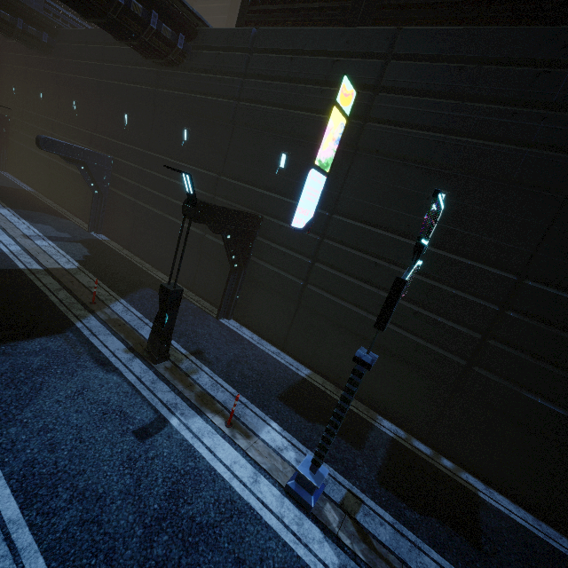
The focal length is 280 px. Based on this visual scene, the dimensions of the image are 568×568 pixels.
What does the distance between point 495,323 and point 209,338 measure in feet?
31.3

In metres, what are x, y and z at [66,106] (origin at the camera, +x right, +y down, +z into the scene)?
(-15.82, -12.92, 20.62)

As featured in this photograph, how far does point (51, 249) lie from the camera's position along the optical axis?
1395cm

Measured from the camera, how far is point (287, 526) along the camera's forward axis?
555 centimetres

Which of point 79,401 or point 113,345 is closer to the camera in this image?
point 79,401

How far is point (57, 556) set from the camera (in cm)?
413

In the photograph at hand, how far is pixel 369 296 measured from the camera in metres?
9.87

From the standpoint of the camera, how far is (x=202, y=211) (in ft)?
30.6

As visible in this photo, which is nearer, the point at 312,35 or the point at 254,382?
the point at 254,382

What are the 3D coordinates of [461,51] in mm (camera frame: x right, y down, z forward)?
(5061, -6601, 8078)

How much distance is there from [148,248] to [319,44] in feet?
42.4

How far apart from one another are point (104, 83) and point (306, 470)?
23.1 metres

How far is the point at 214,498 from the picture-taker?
5.59 metres

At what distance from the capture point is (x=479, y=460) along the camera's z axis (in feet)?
28.4

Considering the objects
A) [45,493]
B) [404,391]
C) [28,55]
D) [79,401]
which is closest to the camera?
[45,493]

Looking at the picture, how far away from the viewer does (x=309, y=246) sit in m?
11.0

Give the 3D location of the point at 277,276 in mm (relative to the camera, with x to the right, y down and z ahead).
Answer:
(-276, -313, 11797)

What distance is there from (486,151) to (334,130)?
4.42 m

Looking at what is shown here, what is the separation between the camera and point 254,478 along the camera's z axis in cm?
625

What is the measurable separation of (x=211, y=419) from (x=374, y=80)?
11478 mm

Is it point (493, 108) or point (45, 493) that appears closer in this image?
point (45, 493)

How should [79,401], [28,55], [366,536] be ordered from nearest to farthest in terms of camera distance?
[366,536], [79,401], [28,55]

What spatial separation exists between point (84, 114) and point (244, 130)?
571 inches
